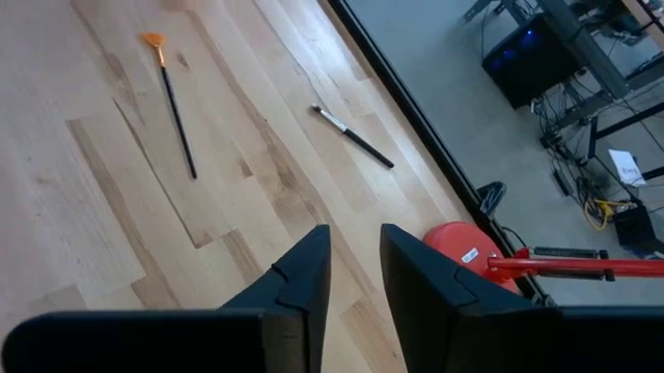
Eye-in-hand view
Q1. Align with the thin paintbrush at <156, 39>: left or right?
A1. Left.

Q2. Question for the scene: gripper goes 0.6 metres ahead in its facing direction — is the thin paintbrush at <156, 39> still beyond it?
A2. Nope.

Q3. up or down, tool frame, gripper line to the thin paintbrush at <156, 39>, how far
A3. Up: 0.075 metres.

